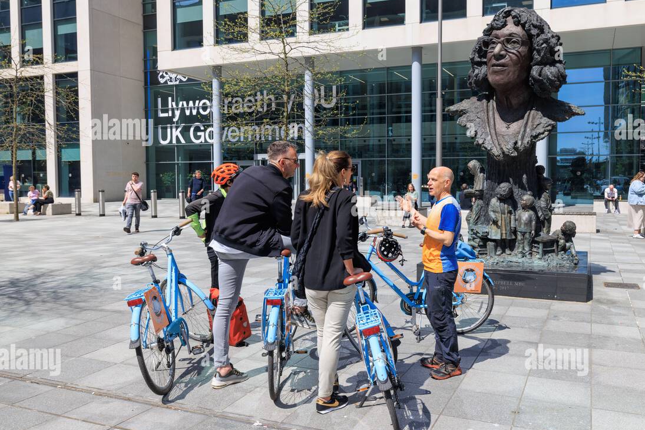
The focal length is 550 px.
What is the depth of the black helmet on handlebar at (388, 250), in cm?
533.6
